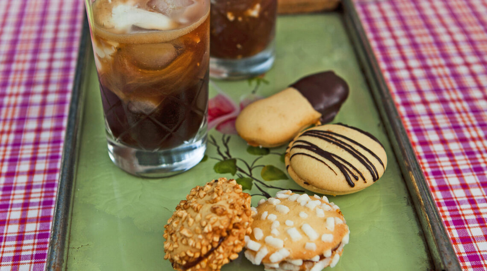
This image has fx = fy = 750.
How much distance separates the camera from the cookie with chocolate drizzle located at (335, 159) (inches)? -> 15.1 in
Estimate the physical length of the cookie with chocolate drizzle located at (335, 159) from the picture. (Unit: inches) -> 2.1 in
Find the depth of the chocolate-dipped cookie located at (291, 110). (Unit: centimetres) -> 41.6 cm
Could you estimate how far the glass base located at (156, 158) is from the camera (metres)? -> 0.399 m
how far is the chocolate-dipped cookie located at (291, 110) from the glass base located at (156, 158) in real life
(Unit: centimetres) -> 8.0 cm
